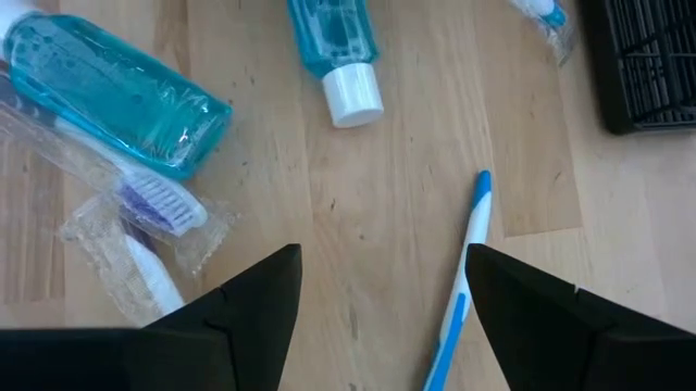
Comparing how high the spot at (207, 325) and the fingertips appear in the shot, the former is lower.
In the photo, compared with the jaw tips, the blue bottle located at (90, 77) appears higher.
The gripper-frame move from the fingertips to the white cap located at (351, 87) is 1.0 centimetres left, 4.8 centimetres up and 5.1 centimetres forward.
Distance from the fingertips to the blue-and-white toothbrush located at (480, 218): 7.3 centimetres.
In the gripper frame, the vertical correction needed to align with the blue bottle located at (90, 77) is 5.2 centimetres up.
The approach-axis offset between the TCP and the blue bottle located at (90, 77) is 3.2 centimetres.
